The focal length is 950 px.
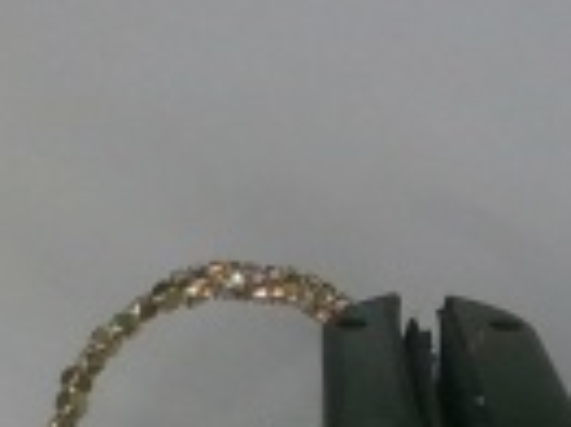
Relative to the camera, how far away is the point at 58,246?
0.170 m

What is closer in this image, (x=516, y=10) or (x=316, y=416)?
(x=316, y=416)

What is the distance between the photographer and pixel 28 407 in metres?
0.152

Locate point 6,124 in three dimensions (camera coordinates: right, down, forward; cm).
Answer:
(-5.3, -1.6, 18.6)

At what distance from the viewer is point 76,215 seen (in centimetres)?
17.3

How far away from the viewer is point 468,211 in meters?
0.169

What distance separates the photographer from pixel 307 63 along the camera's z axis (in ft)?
0.626

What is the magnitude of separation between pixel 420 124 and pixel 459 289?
1.42 inches

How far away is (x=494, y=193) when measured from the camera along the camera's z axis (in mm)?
171

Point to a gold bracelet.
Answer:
(124, 398)

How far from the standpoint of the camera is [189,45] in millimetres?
195

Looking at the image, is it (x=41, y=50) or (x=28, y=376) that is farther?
(x=41, y=50)

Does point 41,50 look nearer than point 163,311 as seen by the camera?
No

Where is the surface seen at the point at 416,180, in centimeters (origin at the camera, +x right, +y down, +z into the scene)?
(2.4, -0.6, 17.3)

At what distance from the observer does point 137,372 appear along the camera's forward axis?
0.508 ft

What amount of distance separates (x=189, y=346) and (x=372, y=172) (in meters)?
0.047

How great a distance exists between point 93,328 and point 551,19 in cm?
10.9
